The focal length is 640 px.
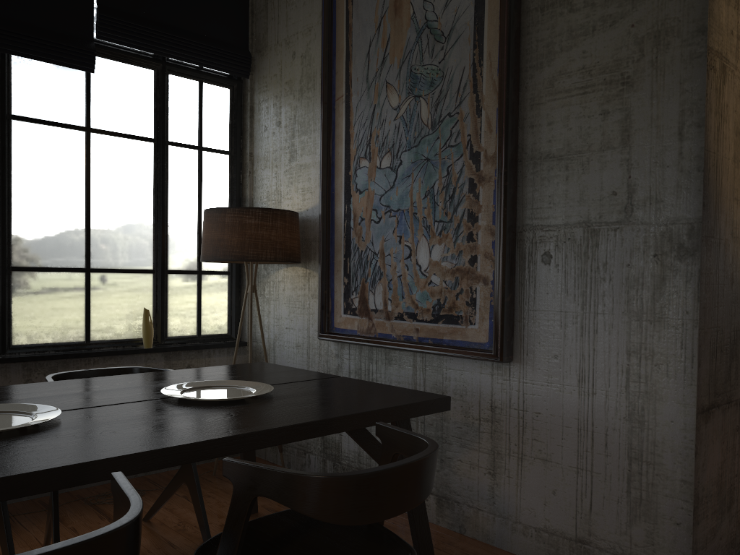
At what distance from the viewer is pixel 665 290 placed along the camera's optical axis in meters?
3.05

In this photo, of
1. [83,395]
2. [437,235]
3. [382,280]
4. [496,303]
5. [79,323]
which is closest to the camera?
[83,395]

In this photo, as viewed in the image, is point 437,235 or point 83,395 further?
point 437,235

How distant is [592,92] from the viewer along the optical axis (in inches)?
130

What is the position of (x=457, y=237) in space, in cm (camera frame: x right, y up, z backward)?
(53, 37, -388)

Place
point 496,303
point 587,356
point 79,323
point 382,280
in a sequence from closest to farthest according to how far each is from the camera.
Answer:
point 587,356
point 496,303
point 382,280
point 79,323

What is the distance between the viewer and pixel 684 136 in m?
2.97

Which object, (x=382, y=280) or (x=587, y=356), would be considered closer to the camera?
(x=587, y=356)

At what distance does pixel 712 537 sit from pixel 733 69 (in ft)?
7.55

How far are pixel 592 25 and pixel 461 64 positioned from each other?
805 mm

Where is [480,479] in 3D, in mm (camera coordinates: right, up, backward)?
(662, -1089, -3846)

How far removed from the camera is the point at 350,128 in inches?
180

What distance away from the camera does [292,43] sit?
5.16 meters

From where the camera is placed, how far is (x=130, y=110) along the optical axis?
4937 mm

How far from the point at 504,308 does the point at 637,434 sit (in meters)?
0.94

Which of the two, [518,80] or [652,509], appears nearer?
[652,509]

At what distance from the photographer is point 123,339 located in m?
4.96

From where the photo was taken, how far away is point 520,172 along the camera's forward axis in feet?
11.9

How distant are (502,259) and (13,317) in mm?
3331

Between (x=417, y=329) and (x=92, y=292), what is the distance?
8.13 feet

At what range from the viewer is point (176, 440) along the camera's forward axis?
2195 millimetres

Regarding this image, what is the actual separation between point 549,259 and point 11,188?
3590 millimetres

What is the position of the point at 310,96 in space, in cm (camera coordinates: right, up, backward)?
(-46, 157, -500)
